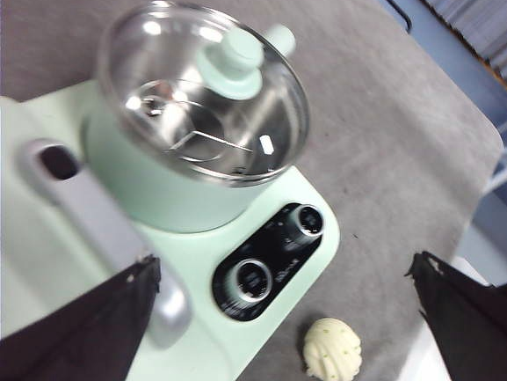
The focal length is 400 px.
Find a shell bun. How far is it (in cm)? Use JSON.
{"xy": [331, 348], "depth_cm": 35.5}
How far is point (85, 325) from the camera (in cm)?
8.5
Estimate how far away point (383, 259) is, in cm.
49.2
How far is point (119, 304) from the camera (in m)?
0.098
